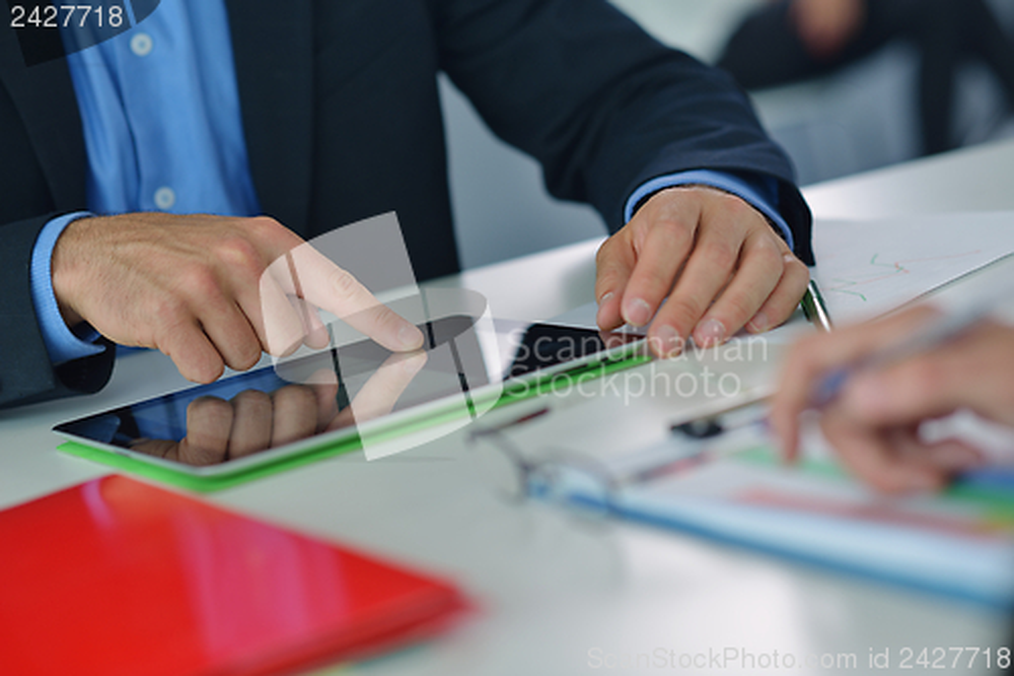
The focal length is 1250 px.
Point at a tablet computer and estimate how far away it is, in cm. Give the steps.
Pixel: (347, 396)
Endpoints: (59, 433), (639, 335)
Size in the image = sqrt((639 - 59)^2 + (433 - 335)^2) = 588 px
Actual size ≈ 26.0 cm
Depth = focal length * actual size / size in the image = 1250 * 26.0 / 588 = 55.3 cm
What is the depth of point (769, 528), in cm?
37.4
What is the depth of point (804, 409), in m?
0.391
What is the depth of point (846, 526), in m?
0.365
